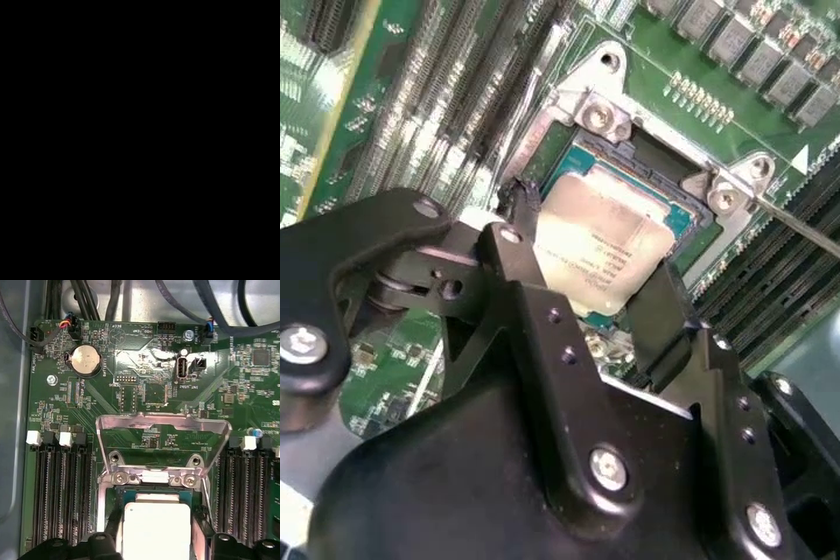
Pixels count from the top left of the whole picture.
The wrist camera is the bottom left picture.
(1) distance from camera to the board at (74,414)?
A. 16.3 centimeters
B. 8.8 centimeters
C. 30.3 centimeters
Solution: A.
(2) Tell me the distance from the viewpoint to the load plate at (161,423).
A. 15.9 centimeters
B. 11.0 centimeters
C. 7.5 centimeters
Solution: A.
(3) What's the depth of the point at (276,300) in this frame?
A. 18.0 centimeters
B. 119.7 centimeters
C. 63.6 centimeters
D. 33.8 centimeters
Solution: A.
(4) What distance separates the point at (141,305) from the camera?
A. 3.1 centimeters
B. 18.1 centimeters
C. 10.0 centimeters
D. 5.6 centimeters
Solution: B.
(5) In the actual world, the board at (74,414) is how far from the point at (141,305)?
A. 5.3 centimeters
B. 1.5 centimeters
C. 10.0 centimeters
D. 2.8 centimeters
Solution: C.
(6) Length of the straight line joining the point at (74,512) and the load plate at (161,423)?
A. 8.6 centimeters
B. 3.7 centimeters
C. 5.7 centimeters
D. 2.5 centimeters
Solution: A.
